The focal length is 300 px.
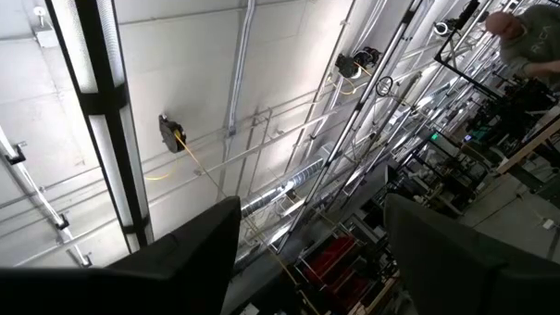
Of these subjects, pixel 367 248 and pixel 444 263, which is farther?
pixel 367 248

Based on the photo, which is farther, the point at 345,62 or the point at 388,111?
the point at 388,111

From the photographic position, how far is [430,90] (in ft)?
14.62

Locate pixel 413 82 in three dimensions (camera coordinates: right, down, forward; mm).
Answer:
(1932, -1081, 4319)

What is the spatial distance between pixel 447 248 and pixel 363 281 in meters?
4.59

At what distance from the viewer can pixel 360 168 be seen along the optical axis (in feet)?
16.02

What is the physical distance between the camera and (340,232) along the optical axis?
15.067ft

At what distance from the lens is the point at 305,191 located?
4891mm

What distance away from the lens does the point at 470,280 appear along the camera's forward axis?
62 millimetres

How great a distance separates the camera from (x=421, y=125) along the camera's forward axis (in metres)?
4.51

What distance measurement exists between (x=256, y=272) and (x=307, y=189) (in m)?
1.50

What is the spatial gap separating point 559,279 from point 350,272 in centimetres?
458.2

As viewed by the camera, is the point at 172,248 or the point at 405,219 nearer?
the point at 172,248

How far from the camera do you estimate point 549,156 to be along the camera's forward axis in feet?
7.74

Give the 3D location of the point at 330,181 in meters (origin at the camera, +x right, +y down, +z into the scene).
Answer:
(0.845, 0.392, 4.986)

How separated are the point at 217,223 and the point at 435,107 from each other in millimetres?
4977

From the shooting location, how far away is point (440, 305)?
7.3 cm

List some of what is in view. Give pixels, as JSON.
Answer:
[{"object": "long ceiling strip light", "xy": [108, 108]}]
